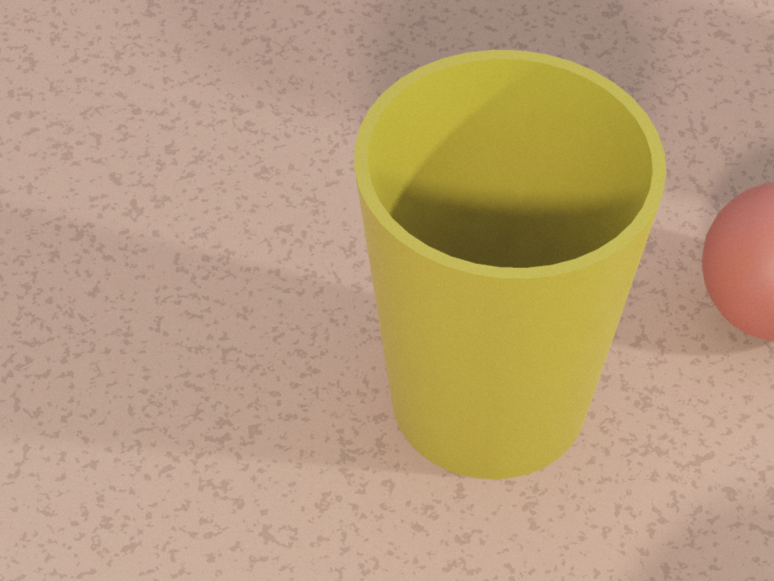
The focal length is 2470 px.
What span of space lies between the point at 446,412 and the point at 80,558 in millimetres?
93

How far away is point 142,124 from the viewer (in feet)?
2.209

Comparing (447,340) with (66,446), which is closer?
(447,340)

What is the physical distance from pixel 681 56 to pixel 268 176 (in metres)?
0.125

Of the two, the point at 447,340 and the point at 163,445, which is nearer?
the point at 447,340

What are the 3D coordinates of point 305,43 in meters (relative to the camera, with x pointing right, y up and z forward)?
(-0.023, 0.070, 0.695)

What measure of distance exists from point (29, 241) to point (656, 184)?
0.603ft

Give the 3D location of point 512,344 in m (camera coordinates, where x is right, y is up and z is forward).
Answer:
(0.028, -0.012, 0.548)

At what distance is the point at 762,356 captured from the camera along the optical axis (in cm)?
62.6

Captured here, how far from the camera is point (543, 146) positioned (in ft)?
1.914

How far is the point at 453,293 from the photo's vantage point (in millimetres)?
535

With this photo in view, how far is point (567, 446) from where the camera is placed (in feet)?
1.977

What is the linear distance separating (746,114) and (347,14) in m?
0.116

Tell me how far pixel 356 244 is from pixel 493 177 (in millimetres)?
66

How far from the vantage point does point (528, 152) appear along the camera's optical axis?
1.923ft

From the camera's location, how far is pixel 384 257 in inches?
21.46

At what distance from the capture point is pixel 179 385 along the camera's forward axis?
0.616 m

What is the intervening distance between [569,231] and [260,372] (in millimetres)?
87

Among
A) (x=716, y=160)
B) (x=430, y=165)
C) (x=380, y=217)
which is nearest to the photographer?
(x=380, y=217)

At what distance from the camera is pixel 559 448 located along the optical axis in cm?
59.8

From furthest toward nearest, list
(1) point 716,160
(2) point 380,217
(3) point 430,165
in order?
(1) point 716,160 > (3) point 430,165 > (2) point 380,217

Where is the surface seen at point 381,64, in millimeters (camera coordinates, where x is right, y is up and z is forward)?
(-1, 63, 690)

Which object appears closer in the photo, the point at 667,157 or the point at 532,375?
the point at 532,375
